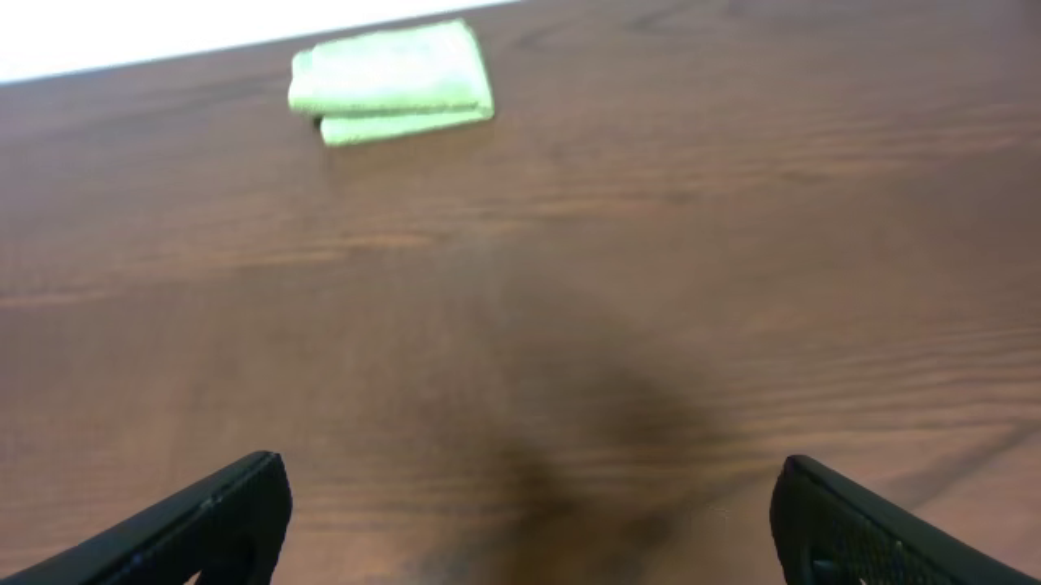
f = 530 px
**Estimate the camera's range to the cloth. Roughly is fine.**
~42 cm

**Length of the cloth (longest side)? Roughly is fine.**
~16 cm

